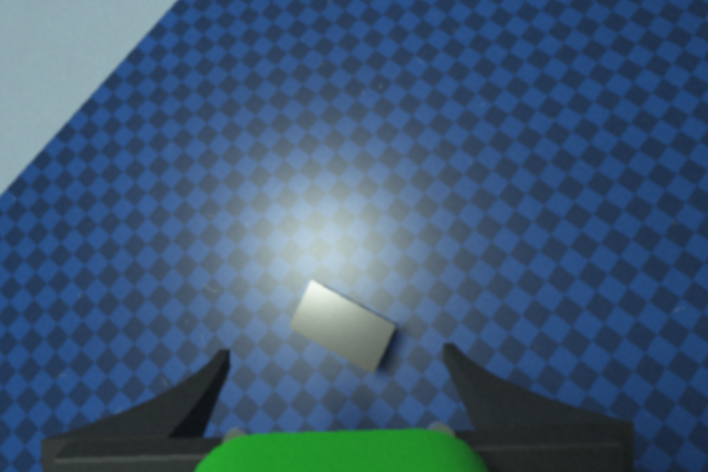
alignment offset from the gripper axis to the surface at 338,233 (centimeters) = right: 0.2, then up: 1.6
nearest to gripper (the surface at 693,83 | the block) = block
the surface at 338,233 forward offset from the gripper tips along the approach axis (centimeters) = 11.4
